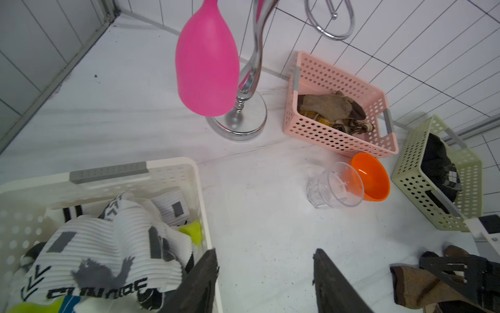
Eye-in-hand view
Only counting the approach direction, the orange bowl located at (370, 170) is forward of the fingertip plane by 32 cm.
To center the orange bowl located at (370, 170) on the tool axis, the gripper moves 28 cm to the right and 14 cm down.
